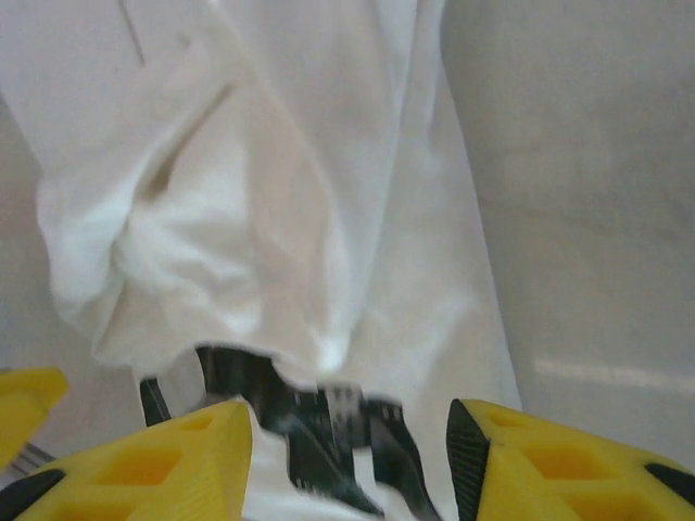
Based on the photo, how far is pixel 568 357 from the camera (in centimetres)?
13.8

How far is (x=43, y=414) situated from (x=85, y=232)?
97 mm

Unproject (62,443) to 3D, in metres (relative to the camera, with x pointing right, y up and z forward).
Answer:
(-0.293, -0.190, 0.441)

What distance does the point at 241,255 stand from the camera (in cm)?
16.9

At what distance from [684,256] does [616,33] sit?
0.204ft

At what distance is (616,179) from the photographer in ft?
0.389

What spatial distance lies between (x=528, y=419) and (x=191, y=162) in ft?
0.461

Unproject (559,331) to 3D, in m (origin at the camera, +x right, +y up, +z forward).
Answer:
(0.071, -0.023, 0.138)

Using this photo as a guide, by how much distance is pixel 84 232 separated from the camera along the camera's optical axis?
0.554ft

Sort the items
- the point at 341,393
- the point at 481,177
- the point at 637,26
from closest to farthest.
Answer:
the point at 637,26
the point at 481,177
the point at 341,393

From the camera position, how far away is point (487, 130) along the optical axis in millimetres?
134

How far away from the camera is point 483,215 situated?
0.141 metres

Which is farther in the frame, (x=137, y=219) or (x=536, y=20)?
(x=137, y=219)

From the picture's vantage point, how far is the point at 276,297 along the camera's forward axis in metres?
0.168

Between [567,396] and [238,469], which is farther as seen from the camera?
[567,396]

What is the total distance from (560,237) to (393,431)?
8.7 cm

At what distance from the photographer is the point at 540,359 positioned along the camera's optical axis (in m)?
0.144
